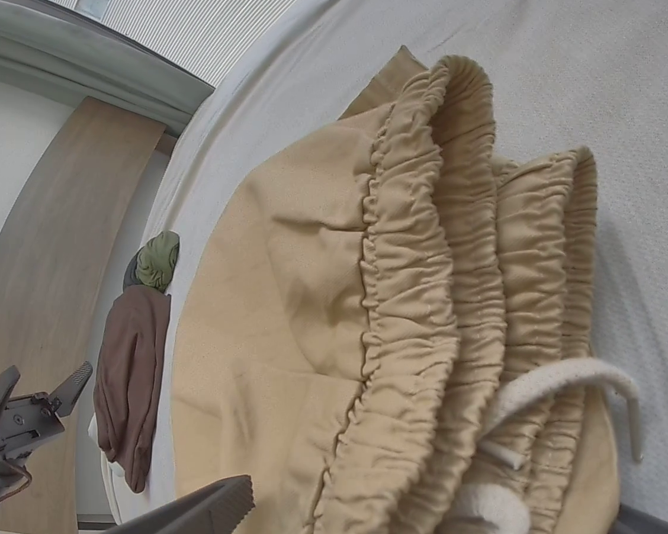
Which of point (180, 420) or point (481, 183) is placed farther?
point (180, 420)

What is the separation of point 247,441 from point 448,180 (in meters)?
0.106

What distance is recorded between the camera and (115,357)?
1.509 feet

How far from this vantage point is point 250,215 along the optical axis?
0.516 feet

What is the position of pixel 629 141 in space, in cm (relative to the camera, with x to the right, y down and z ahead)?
(9.7, -5.0, 7.5)

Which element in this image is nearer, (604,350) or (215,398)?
(604,350)

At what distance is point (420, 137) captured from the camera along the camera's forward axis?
0.258 feet

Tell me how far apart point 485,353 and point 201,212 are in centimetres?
46.8

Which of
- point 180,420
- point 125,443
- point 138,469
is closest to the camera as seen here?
point 180,420

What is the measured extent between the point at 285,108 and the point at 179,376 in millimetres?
302

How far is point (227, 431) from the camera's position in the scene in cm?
10.5

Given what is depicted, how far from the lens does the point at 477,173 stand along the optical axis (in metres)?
0.076

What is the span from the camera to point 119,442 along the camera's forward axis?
40.3 cm

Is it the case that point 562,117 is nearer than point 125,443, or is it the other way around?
point 562,117

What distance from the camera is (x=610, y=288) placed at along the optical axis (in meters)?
0.067

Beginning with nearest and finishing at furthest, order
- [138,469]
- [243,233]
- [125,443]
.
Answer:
[243,233], [138,469], [125,443]

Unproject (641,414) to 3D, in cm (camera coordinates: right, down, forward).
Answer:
(8.0, 3.5, 4.9)

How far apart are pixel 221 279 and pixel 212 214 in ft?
0.864

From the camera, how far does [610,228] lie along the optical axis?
0.238 ft

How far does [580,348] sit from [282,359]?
3.80 inches

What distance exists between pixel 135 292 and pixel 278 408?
21.06 inches

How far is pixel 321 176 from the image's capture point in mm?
119

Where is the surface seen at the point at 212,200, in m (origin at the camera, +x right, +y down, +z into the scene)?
(-0.167, -0.093, 0.424)
